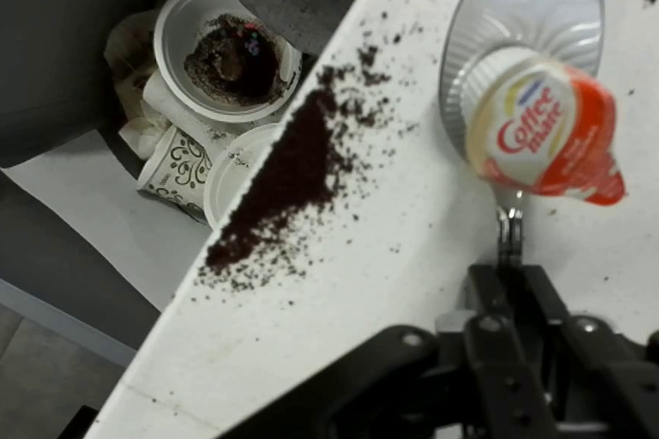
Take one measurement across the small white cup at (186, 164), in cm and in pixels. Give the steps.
Actual size: about 7.6 cm
Edges: (169, 200), (197, 143)
Size in pixels = sqrt((197 - 169)^2 + (200 - 143)^2) = 64 px
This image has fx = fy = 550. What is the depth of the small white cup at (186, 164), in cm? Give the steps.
Depth = focal length * actual size / size in pixels = 550 * 7.6 / 64 = 65.3 cm
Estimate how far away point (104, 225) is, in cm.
56.4
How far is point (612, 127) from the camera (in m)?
0.131
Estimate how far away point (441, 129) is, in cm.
15.7
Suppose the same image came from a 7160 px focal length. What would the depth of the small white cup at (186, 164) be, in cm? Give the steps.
Depth = focal length * actual size / size in pixels = 7160 * 7.6 / 64 = 850.2 cm
